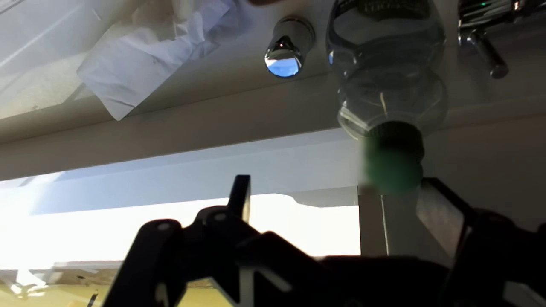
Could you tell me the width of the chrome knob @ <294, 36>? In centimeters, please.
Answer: approx. 4.0cm
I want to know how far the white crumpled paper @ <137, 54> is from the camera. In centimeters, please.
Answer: approx. 35.3cm
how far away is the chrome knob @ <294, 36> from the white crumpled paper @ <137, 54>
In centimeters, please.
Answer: approx. 17.8cm
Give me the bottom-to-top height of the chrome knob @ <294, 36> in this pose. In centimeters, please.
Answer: approx. 5.7cm
